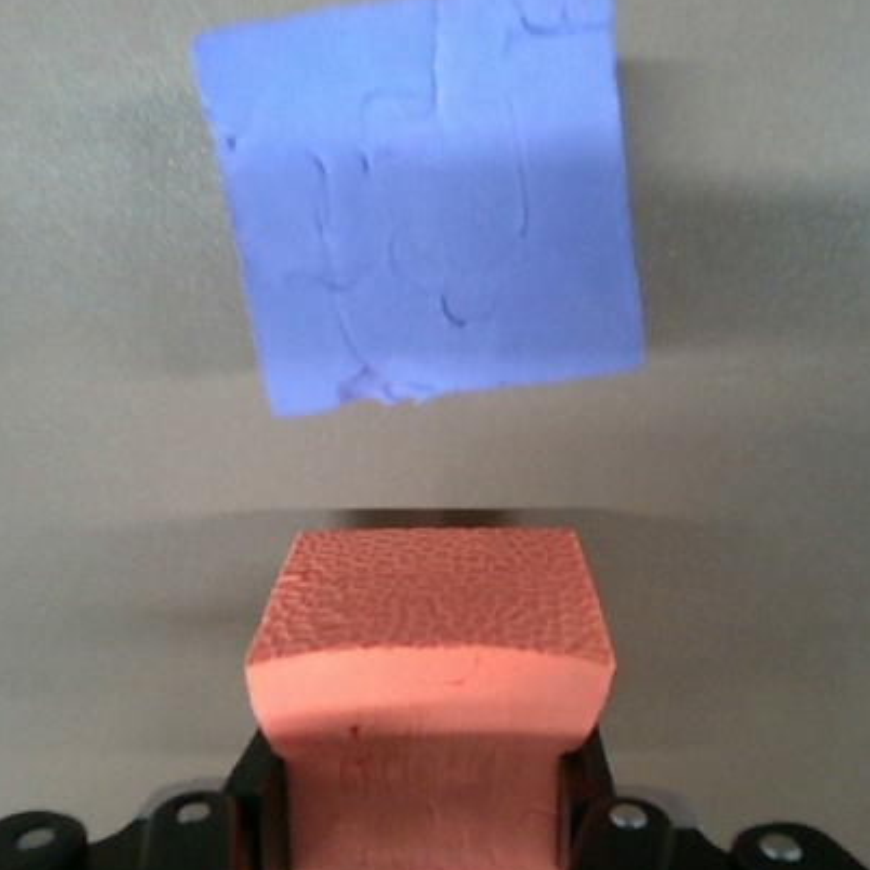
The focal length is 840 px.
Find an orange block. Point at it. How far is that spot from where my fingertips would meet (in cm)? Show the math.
Where the fingertips would meet: pixel (432, 776), depth: about 16.4 cm
Orange block: pixel (427, 665), depth: about 13.2 cm
Forward = object depth - fingertip depth = 13.2 - 16.4 = -3.2 cm
Right of the fingertips: about 0.1 cm
Down from the fingertips: about -3.0 cm
Distance = sqrt(forward^2 + right^2 + down^2) = sqrt((-3.2)^2 + 0.1^2 + (-3.0)^2) = 4.4 cm
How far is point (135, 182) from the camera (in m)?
0.181
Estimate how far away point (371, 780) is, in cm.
13.6
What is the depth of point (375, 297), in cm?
13.1
